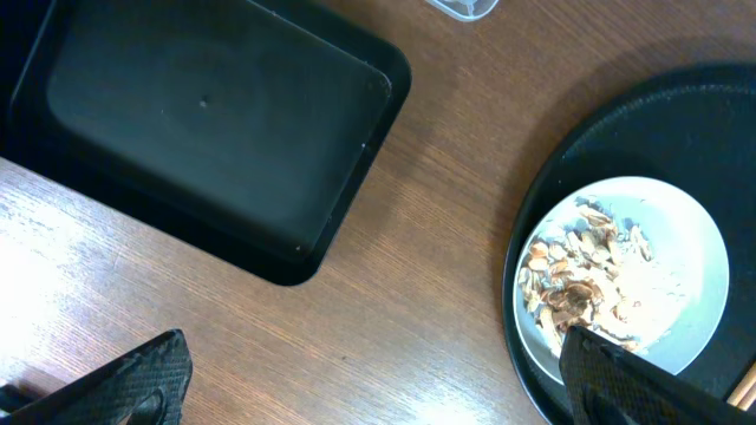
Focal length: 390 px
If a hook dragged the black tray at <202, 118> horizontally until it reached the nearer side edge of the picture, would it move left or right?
left

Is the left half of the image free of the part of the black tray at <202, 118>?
no

